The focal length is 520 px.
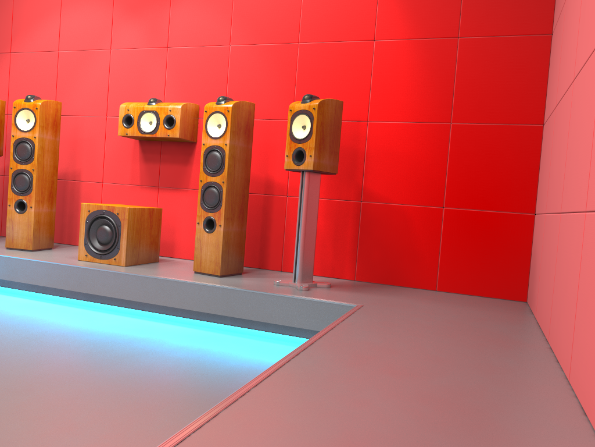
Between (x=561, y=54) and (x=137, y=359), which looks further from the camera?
(x=561, y=54)

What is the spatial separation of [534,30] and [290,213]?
5.85ft

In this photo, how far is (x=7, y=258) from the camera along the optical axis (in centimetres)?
318

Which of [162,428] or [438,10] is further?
[438,10]

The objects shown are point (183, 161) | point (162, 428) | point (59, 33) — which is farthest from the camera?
point (59, 33)

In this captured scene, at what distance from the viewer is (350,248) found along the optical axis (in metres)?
3.26

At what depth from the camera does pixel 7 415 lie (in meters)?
1.57

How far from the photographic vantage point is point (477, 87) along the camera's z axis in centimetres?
299

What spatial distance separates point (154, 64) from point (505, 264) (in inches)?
108

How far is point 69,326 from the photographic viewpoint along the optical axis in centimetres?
262

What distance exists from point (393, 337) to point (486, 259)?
1.34m

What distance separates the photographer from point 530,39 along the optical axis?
2.90 m

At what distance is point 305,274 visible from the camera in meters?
2.87

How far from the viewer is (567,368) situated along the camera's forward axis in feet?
5.09

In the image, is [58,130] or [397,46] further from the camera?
[58,130]

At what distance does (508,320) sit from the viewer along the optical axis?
2.35 m

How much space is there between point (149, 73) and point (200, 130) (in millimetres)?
612

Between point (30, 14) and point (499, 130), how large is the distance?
368 centimetres

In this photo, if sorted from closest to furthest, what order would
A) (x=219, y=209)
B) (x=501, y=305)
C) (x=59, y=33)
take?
(x=501, y=305), (x=219, y=209), (x=59, y=33)

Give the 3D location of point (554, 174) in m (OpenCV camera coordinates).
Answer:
(1.12, -0.21, 2.26)

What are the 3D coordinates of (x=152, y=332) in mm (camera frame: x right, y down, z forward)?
(-741, 554, 2633)

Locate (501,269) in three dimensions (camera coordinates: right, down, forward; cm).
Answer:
(117, 27, 296)

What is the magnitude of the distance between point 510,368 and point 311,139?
5.11ft
